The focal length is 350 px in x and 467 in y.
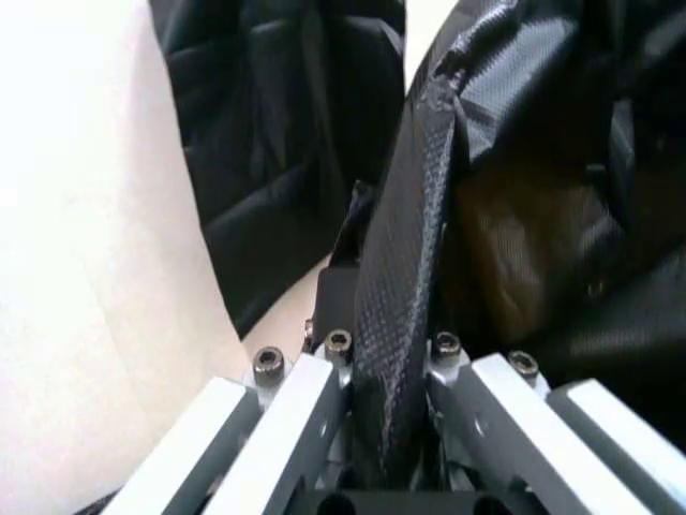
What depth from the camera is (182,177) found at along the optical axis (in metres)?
0.387

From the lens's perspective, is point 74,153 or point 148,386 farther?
point 148,386

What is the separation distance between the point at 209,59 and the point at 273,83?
7.7cm

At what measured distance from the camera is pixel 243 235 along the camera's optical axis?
384 mm

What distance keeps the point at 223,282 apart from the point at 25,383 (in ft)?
0.793

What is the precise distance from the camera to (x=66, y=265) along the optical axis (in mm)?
366

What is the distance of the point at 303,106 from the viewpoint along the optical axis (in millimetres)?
402

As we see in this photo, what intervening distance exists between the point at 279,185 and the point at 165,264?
153 millimetres

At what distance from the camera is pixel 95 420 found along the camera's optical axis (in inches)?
17.00

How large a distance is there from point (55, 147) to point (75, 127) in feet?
0.079

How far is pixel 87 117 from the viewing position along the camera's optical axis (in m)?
0.333

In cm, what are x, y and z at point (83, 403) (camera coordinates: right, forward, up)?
(-31.5, 41.9, -13.1)

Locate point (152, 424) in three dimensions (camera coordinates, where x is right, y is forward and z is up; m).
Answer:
(-0.257, 0.468, -0.167)

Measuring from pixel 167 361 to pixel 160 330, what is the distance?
0.120ft

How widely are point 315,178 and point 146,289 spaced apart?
0.226 metres

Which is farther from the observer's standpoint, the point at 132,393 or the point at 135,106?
the point at 132,393

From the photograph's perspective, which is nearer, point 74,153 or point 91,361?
point 74,153

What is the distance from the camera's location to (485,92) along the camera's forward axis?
0.346ft

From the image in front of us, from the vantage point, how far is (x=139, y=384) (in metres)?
0.443

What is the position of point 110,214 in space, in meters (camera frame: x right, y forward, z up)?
(-0.247, 0.368, 0.037)

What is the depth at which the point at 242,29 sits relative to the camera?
1.108 ft
